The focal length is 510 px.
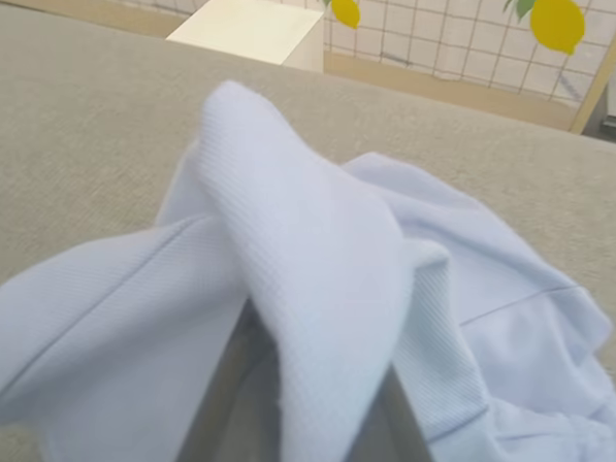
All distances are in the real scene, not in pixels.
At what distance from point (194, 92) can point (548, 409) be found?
1.045 ft

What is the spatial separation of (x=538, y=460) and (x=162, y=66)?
0.38m

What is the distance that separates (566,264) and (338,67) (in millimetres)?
767

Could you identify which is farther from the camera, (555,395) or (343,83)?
(343,83)

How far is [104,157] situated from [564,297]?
0.932 feet

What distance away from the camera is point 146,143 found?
34.7 cm

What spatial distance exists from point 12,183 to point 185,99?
0.447 ft

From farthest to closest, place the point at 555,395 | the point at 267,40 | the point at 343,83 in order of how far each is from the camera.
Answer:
the point at 267,40 → the point at 343,83 → the point at 555,395

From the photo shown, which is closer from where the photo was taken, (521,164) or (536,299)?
(536,299)

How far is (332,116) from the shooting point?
373 mm

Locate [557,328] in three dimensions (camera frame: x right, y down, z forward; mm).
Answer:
(99, 39, 207)

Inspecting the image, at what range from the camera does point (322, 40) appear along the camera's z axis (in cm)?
93.0

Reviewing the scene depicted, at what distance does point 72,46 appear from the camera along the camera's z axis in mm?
443

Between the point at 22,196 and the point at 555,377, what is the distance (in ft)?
1.02

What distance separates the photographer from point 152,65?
0.42 m

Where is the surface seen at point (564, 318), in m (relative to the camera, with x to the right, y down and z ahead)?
(0.104, 0.035, 0.211)

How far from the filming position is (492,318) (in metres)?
0.20

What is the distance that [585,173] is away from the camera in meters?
0.34

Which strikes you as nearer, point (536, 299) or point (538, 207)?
point (536, 299)

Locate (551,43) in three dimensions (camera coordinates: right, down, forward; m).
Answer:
(0.375, -0.288, 0.779)

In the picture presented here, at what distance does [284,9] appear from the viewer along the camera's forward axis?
0.91 metres

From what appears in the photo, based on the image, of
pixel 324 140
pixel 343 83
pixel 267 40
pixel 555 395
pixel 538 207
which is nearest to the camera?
pixel 555 395

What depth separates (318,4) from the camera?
888 mm
